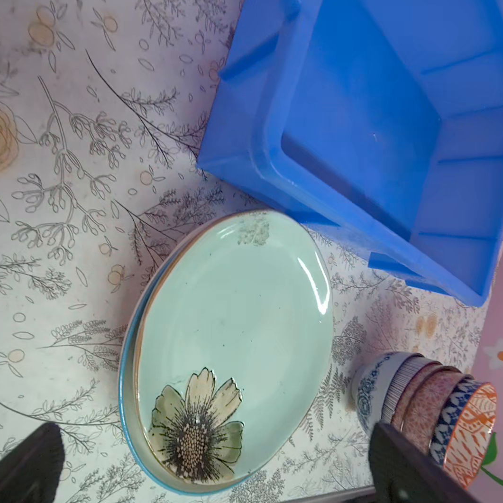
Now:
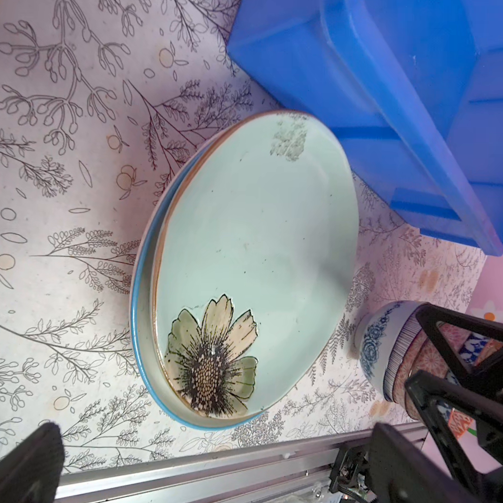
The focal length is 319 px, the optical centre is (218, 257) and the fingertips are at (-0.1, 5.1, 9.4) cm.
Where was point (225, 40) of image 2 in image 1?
[196, 155]
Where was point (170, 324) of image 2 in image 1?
[154, 401]
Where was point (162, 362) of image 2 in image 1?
[147, 436]
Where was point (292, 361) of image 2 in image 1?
[279, 422]
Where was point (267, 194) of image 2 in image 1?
[240, 275]
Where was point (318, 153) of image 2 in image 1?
[283, 237]
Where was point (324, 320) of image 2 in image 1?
[309, 380]
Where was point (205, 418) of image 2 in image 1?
[192, 485]
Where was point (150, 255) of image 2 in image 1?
[133, 343]
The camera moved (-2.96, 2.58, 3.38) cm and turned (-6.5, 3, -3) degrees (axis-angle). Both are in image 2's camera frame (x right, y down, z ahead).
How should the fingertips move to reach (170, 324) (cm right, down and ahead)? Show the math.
Same point in image 1: (154, 401)
Lens distortion: small
With the camera's turn undone = (154, 401) rotated by (6.5, -3, 3) degrees = (133, 357)
Shift in x = 133 - 170 = -37 px
Pixels from centre = 133 - 218 = -85 px
Depth = (focal length * move right - pixels from centre * move ahead) / shift = (319 * (-2.96) - (-85) * 3.38) / (-37) = (-944.24 - (-287.3)) / (-37) = -656.94 / (-37) = 17.8 cm
Right of the camera: about -2.7 cm
Down from the camera: about 3.5 cm
From the fingertips = (right, down, depth) - fingertips = (-2.7, 3.5, 17.8) - (-0.1, 5.1, 9.4) = (-2.6, -1.6, 8.4) cm
Between the fingers? no
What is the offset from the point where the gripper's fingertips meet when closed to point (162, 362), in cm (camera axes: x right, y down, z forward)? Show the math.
Same point in image 1: (147, 436)
Lens distortion: small
With the camera's turn undone = (147, 436) rotated by (6.5, -3, 3) degrees = (126, 389)
Shift in x = 126 - 162 = -36 px
Pixels from centre = 126 - 218 = -92 px
Depth = (focal length * move right - pixels from centre * move ahead) / shift = (319 * (-2.96) - (-92) * 3.38) / (-36) = (-944.24 - (-310.96)) / (-36) = -633.28 / (-36) = 17.6 cm
Right of the camera: about -3.1 cm
Down from the camera: about 5.3 cm
From the fingertips = (right, down, depth) - fingertips = (-3.1, 5.3, 17.6) - (-0.1, 5.1, 9.4) = (-3.0, 0.2, 8.2) cm
Between the fingers? no
